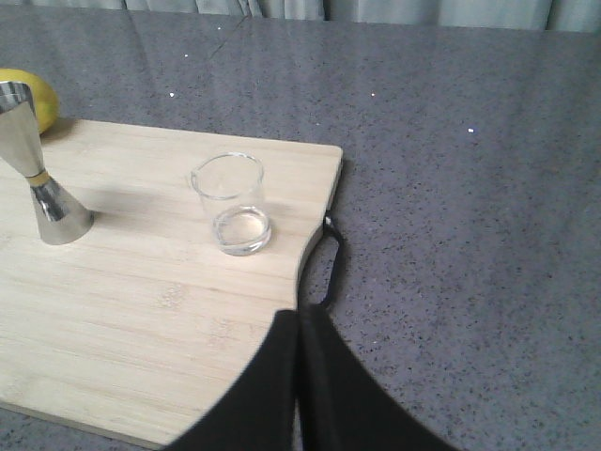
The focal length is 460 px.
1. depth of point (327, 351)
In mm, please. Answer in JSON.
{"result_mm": 90}
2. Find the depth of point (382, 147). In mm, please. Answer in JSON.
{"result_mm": 449}
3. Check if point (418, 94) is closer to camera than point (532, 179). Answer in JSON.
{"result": false}
